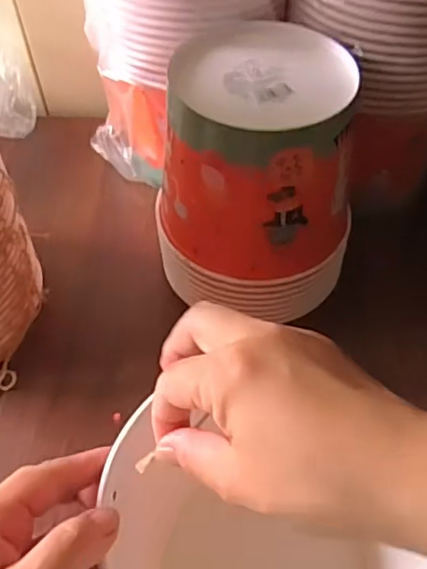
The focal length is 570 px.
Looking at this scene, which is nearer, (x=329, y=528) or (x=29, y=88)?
(x=329, y=528)

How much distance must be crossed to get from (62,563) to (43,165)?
48.1 centimetres

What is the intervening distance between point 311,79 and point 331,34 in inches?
1.81

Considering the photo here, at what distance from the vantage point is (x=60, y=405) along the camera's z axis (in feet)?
1.457

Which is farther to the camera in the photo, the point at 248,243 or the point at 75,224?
the point at 75,224

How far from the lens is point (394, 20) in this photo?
14.95 inches

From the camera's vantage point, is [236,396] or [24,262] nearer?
[236,396]

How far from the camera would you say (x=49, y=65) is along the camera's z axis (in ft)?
2.677

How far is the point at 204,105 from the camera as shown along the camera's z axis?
1.224 ft

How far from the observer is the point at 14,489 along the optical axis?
24.9 cm

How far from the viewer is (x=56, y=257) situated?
1.760 ft

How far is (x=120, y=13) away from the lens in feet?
1.428

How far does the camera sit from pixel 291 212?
1.296 feet

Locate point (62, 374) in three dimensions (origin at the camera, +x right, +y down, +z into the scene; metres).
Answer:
(-0.121, 0.072, 0.462)

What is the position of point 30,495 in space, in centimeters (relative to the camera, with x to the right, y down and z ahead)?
(-8.0, 9.2, 25.3)

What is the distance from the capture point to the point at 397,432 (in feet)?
0.646

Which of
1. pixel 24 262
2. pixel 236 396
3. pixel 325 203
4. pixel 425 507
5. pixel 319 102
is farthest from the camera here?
pixel 24 262

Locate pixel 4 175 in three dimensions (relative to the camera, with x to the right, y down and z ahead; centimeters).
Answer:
(-15.3, -8.0, 41.6)

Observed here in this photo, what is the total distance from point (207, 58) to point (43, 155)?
0.947 ft

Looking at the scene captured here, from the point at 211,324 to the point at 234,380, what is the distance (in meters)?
0.045

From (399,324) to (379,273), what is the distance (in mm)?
46

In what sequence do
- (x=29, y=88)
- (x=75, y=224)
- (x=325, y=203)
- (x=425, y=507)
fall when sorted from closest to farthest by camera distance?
(x=425, y=507), (x=325, y=203), (x=75, y=224), (x=29, y=88)

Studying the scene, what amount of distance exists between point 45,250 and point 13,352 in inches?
4.49
